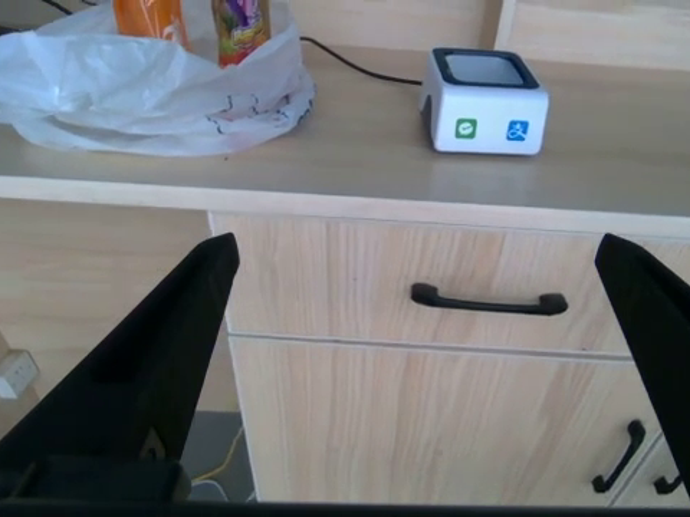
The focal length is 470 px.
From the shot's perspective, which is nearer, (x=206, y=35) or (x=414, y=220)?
(x=414, y=220)

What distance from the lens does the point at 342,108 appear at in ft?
1.685

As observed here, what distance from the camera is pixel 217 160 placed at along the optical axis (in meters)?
0.400

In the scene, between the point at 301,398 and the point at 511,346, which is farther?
the point at 301,398

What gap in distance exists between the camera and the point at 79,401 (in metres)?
0.078

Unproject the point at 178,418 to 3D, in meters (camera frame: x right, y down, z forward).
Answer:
(-0.032, 0.032, 0.095)

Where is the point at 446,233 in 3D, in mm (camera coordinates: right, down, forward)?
(80, -19, 364)

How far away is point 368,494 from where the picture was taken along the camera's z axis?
593 mm

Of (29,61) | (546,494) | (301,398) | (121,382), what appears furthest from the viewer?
(546,494)

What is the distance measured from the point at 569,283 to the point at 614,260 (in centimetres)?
29.0

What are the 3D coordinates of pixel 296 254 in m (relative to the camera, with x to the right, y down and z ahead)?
(-0.037, -0.002, 0.389)

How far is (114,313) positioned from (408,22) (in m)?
0.869

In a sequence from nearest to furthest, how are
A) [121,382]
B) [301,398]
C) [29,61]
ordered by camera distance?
[121,382] < [29,61] < [301,398]

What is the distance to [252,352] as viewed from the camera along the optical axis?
0.462 metres

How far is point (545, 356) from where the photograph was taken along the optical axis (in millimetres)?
432

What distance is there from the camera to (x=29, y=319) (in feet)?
3.761

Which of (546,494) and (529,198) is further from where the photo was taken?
(546,494)

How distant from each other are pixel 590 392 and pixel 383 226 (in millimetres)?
284

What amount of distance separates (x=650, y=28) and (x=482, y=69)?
478 millimetres

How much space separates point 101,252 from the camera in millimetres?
999

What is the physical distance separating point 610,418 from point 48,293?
1.113 m

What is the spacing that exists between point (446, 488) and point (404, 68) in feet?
1.844

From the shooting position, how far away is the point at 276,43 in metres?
0.424
